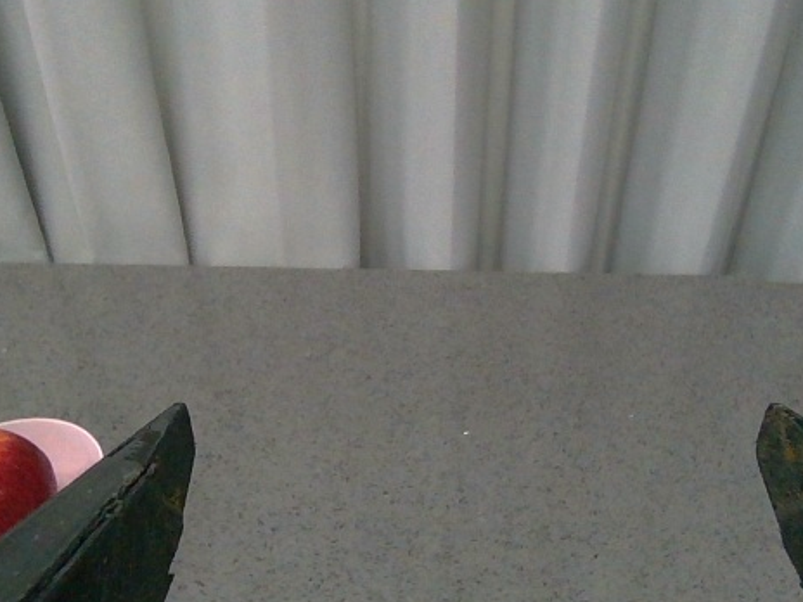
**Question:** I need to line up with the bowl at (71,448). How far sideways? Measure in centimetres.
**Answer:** 22.0cm to the left

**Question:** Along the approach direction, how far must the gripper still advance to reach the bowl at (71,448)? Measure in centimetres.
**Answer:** About 24.1cm

